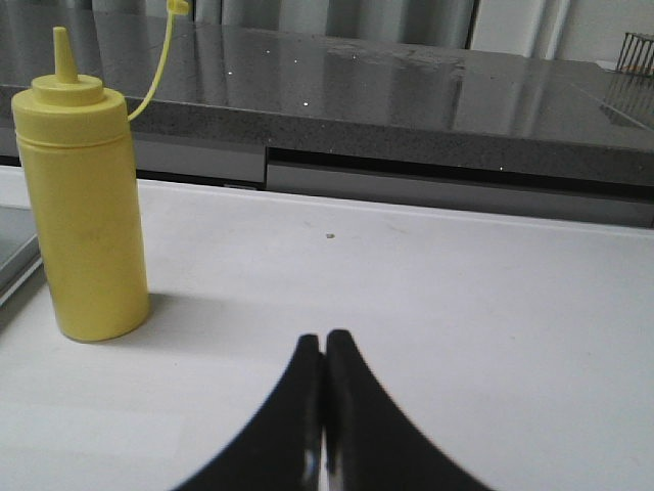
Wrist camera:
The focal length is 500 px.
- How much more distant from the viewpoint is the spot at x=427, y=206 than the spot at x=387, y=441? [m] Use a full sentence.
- Subtracting the depth of the spot at x=387, y=441 from that of the spot at x=427, y=206 gives 0.530 meters.
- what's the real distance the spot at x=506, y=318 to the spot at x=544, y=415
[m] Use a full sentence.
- The direct distance between the spot at x=506, y=318 and the spot at x=544, y=415 works out to 0.100 meters.
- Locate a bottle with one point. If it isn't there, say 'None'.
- x=87, y=205
